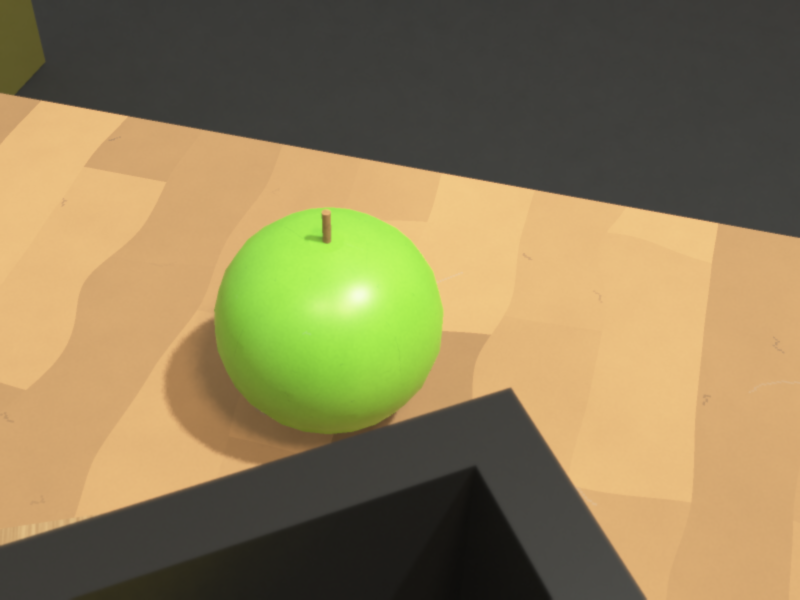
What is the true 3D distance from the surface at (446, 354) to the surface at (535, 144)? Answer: 1.165m.
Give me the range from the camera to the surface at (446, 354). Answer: 0.352m.
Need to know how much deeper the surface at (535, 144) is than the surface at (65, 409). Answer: 1.149m.
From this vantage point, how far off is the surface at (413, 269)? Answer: 0.303m.
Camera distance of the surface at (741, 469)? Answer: 0.322m.
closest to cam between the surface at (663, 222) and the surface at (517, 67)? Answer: The surface at (663, 222).
